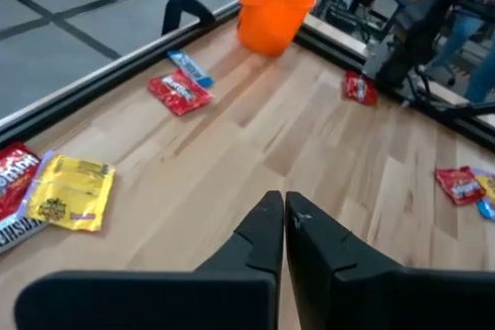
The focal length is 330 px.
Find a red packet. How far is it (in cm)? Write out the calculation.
Pixel: (458, 182)
Edge pixels: (449, 169), (472, 202)
Span in pixels = sqrt((472 - 449)**2 + (202 - 169)**2) = 40 px
Actual span ~ 6.5 cm
Depth = focal length * actual span / span in pixels = 330 * 6.5 / 40 = 53.6 cm
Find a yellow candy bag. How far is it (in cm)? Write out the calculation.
Pixel: (66, 194)
Edge pixels: (58, 225), (75, 158)
Span in pixels = sqrt((75 - 58)**2 + (225 - 158)**2) = 69 px
Actual span ~ 7.4 cm
Depth = focal length * actual span / span in pixels = 330 * 7.4 / 69 = 35.4 cm
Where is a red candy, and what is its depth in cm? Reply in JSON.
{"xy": [180, 94], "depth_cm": 49.0}
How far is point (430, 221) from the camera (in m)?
0.49
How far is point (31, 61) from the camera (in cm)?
163.7
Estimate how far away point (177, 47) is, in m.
0.57
